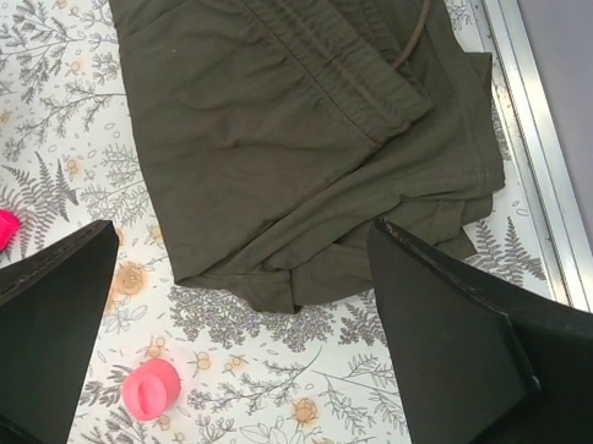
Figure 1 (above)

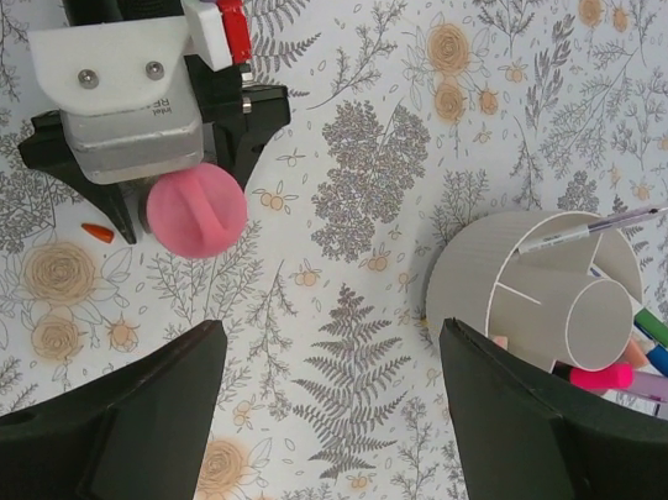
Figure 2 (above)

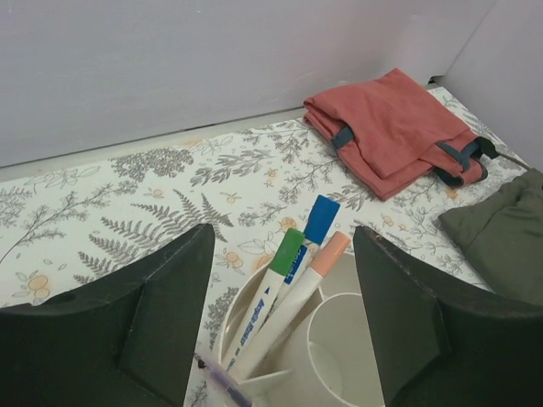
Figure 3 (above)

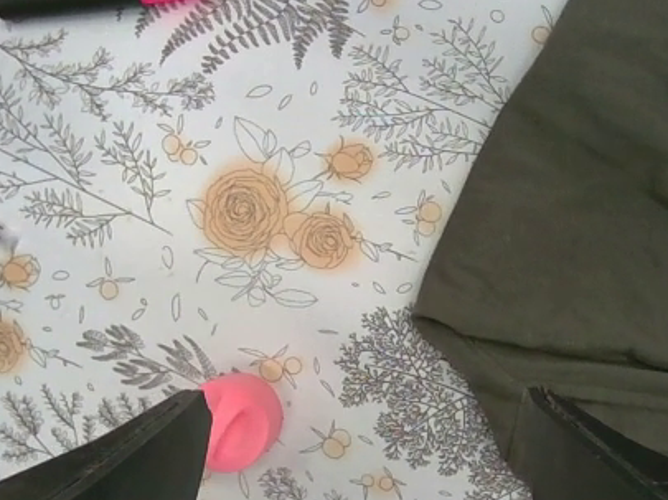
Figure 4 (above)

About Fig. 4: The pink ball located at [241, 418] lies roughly 145 mm from the fingertips.
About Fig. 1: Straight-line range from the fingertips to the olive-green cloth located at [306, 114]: 221 mm.
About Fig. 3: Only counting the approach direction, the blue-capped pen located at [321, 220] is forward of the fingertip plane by 55 mm.
